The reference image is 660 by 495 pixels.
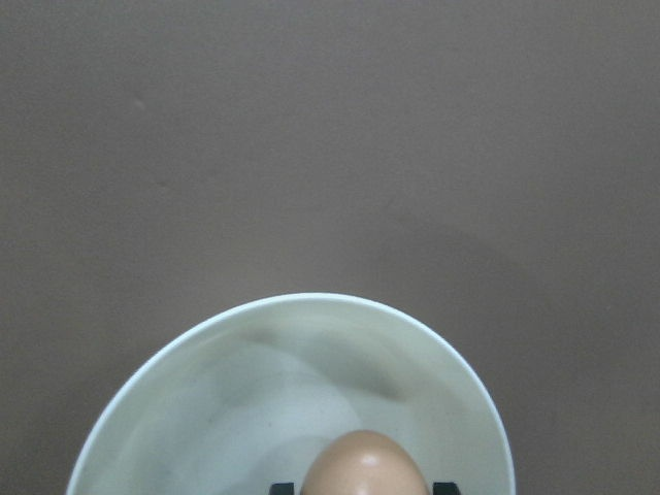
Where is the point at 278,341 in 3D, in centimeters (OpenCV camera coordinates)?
(-1.8, 3.2, 16.8)

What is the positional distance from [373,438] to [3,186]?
0.467 feet

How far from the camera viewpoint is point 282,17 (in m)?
0.18

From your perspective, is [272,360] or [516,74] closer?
[272,360]

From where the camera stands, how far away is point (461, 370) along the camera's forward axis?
15.4 centimetres

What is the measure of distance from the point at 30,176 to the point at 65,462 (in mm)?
92

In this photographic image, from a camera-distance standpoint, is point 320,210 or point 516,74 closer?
point 320,210

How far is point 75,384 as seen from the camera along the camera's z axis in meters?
0.15

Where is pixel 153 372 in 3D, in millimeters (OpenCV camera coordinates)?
(-52, 36, 141)

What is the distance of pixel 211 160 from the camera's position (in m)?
0.17

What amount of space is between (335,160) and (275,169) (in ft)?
0.07

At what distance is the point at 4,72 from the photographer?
0.499ft

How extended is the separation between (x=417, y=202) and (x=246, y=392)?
0.09 meters

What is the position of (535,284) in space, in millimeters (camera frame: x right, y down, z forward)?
(85, 14, 199)

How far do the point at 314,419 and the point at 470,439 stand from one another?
54 mm

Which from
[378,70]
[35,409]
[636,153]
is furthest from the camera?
[636,153]

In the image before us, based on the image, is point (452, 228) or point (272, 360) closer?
point (272, 360)

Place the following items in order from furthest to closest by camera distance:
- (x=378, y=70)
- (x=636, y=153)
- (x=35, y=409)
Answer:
(x=636, y=153), (x=378, y=70), (x=35, y=409)

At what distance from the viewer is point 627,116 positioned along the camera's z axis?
214 millimetres

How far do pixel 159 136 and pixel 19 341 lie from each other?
0.261ft

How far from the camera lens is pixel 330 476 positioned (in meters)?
0.14

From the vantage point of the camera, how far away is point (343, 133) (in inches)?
7.08

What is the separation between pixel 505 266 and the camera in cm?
19.5
